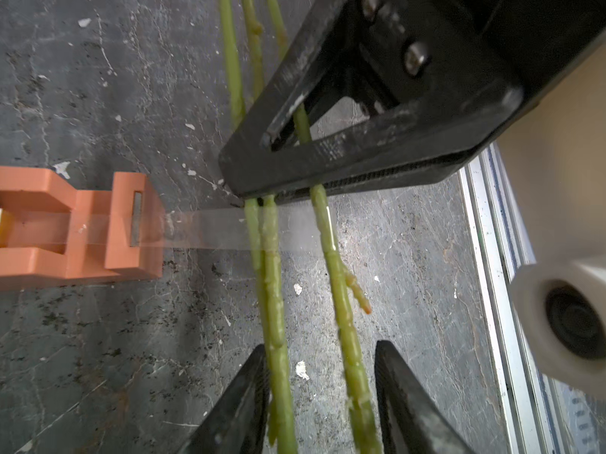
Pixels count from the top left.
Camera view: the orange dispenser left or right of the gripper?
left
In gripper-forward terms, how far away is the orange dispenser from the tips? Give it in cm.
4.7
Give the vertical distance between the gripper's pointing direction and the orange dispenser in the hand-mounted camera view. Give it in cm.
up 4.1
